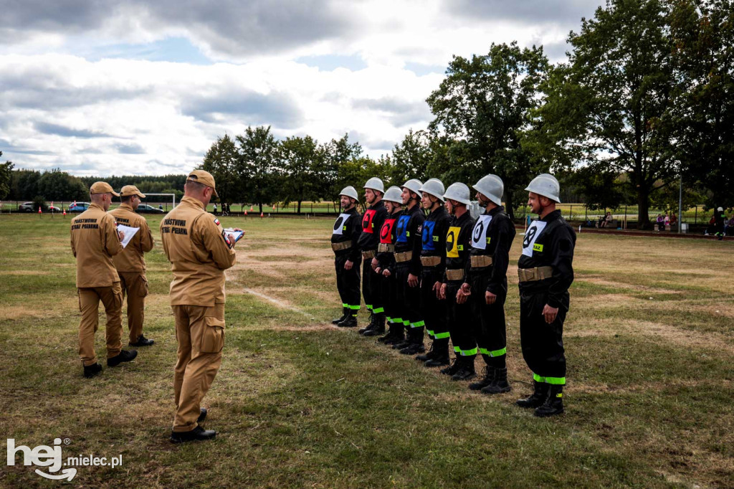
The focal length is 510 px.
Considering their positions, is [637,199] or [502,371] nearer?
[502,371]

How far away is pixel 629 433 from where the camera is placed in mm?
4957

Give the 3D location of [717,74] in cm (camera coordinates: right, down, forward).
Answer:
(2177, -1052, 3188)

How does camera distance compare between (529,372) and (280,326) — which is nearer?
(529,372)

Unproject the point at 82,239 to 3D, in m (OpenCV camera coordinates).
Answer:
(-3.62, -0.06, 6.53)

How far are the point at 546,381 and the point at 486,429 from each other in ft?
3.23

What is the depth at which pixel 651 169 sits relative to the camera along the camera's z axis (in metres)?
38.8

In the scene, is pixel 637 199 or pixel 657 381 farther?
pixel 637 199

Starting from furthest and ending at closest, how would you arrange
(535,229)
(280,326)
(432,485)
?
(280,326) → (535,229) → (432,485)

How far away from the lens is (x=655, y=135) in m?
34.7

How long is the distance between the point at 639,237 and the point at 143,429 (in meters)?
35.6

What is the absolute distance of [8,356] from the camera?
7.09 m

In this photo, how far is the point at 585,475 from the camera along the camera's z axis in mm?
4180

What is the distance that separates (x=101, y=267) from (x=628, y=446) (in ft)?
20.3

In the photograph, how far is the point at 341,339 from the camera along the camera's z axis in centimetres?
838

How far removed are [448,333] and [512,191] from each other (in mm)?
43365

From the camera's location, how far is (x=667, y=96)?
122 feet

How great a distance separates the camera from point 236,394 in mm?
5891

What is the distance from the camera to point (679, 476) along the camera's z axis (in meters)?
4.17

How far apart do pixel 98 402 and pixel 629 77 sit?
4206 cm

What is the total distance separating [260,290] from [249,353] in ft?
18.1

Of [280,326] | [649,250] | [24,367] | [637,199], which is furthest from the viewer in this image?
[637,199]

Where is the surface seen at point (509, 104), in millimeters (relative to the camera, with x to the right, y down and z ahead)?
(13382, -13180, 48312)
